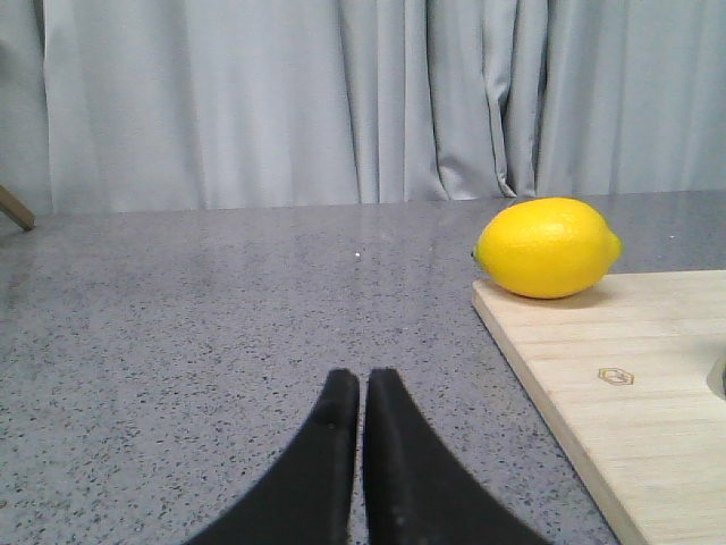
Prompt: how far is the hand from the lemon at (546, 249) at the finger tips
1: 18.2 cm
2: 36.6 cm
3: 25.8 cm
4: 12.8 cm
Response: 3

